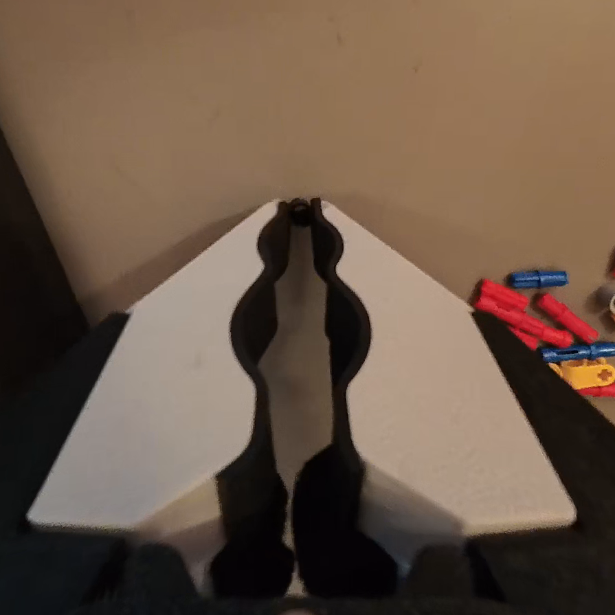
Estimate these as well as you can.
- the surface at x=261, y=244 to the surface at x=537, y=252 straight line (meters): 0.093
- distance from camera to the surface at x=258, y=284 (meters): 0.102
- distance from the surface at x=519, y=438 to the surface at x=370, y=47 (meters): 0.107
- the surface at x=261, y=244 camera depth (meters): 0.114
